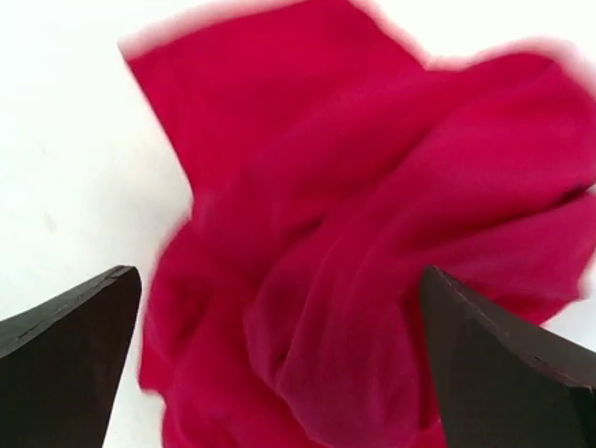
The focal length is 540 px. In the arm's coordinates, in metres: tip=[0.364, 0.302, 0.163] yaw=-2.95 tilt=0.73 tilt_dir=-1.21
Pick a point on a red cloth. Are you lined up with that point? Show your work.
Red cloth: pixel (347, 165)
Where the gripper would land if lowered vertically: (316, 228)
Offset right in the picture ≈ 0.012 m
Offset up in the picture ≈ 0.026 m
Picture right, in the arm's axes = (cos(yaw), sin(yaw)) = (cos(-2.95), sin(-2.95)) = (-0.982, -0.190)
Picture up, in the arm's axes = (-sin(yaw), cos(yaw)) = (0.190, -0.982)
Move = offset right × picture right + offset up × picture up = 0.012 × (-0.982, -0.190) + 0.026 × (0.190, -0.982) = (-0.007, -0.028) m
Goal = tip + move = (0.364, 0.302) + (-0.007, -0.028) = (0.357, 0.274) m
Length of the move = √((-0.007)² + (-0.028)²) = 0.029 m
Lined up (within 0.02 m)? 0.029 ≥ 0.02, so no
